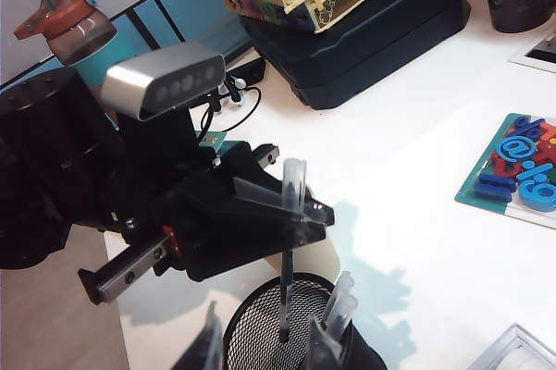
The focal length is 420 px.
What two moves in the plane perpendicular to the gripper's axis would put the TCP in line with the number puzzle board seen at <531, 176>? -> 20.6 cm to the right / 12.3 cm down
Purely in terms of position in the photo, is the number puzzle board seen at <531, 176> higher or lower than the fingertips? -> higher
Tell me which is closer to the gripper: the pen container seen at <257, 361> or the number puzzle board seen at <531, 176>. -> pen container
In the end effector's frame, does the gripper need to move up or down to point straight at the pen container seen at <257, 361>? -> down
